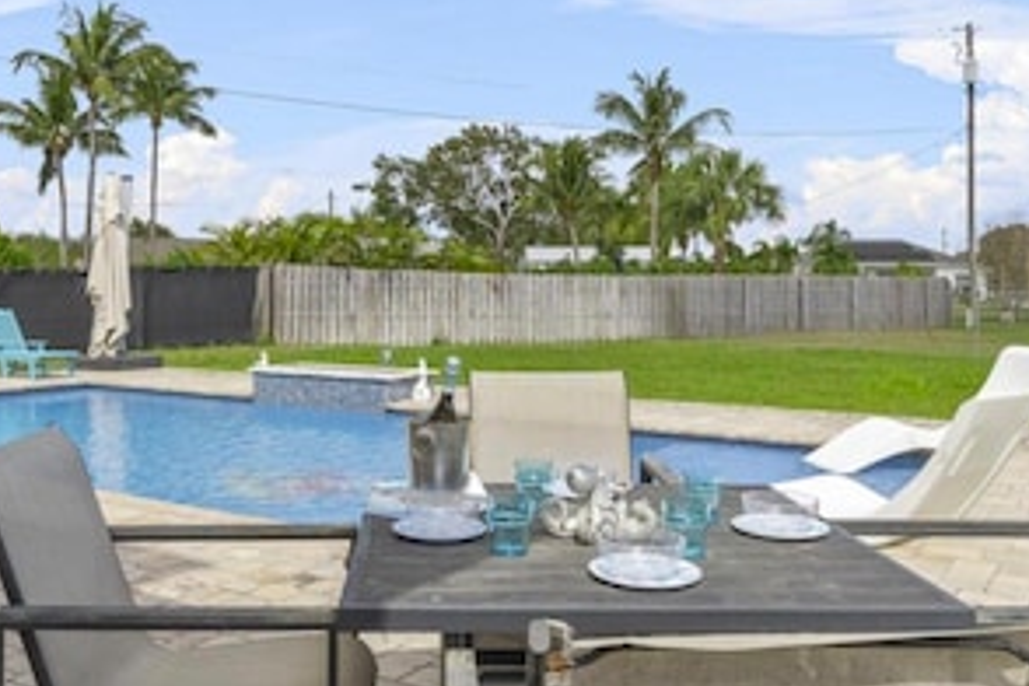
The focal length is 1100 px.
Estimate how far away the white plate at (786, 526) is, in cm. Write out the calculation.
Opposite edges: (730, 521), (830, 532)
Physical span ≈ 24.1 cm
Apparent span = √((830 − 730)² + (532 − 521)²) = 101 px
Distance = focal length × physical span / apparent span = 1100 × 24.1 / 101 = 262.5 cm
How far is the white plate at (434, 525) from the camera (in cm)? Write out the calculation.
Opposite edges: (392, 527), (487, 527)
Physical span ≈ 22.4 cm
Apparent span = 487 − 392 = 95 px
Distance = focal length × physical span / apparent span = 1100 × 22.4 / 95 = 259.4 cm
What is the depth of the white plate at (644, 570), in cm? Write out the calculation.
Opposite edges: (587, 568), (702, 572)
Physical span ≈ 23.2 cm
Apparent span = √((702 − 587)² + (572 − 568)²) = 115 px
Distance = focal length × physical span / apparent span = 1100 × 23.2 / 115 = 221.9 cm
